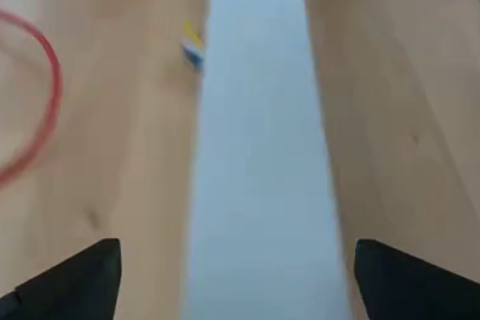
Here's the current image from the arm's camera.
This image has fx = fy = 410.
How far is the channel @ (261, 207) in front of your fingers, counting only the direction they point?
about 4.1 centimetres
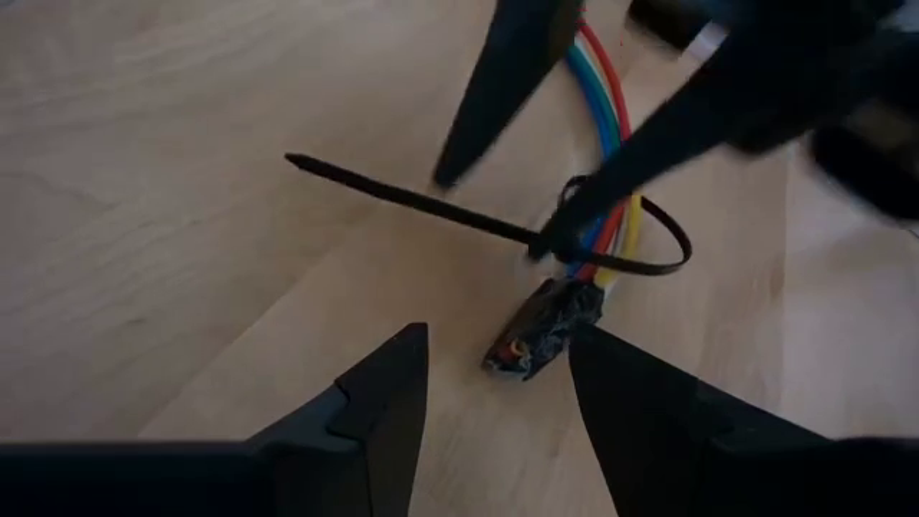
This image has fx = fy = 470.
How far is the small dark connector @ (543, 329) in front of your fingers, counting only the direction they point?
about 2.4 centimetres
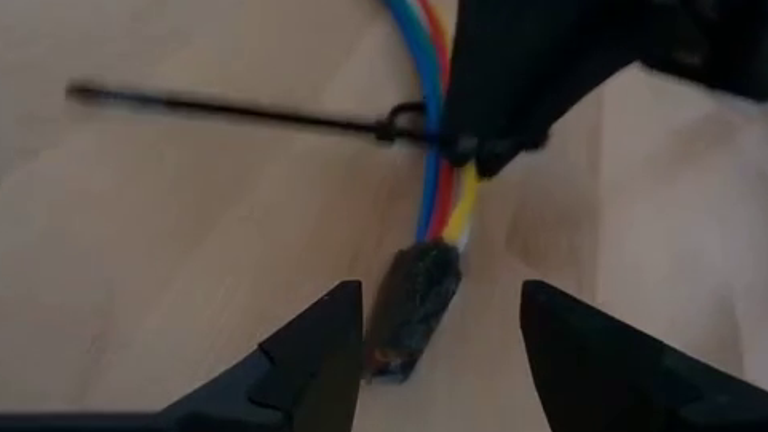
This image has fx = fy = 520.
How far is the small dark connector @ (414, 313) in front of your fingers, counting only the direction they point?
about 2.0 centimetres
